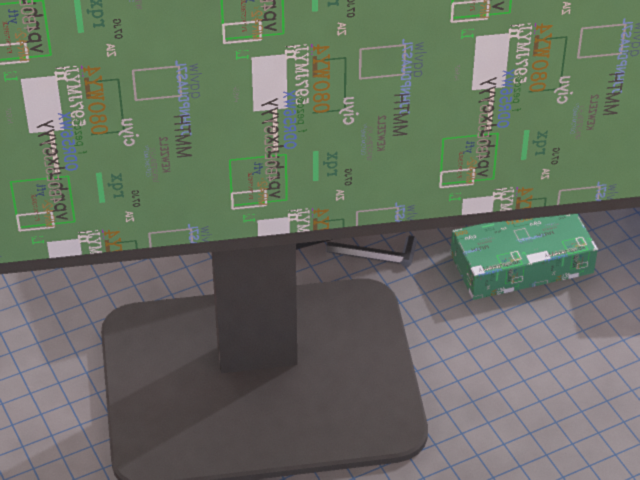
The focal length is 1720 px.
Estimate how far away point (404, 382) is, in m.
1.223
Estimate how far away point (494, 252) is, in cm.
128.9
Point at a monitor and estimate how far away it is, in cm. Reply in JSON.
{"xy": [282, 168], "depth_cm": 108.2}
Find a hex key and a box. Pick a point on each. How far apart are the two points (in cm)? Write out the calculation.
Hex key: at (376, 253), depth ~ 131.6 cm
Box: at (522, 253), depth ~ 128.8 cm
Gap across the image ~ 10.8 cm
Depth gap = 131.6 - 128.8 = 2.8 cm
Straight-line distance = sqrt(gap across the image**2 + depth gap**2) = sqrt(10.8**2 + 2.8**2) = 11.2 cm
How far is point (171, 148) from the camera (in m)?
1.056
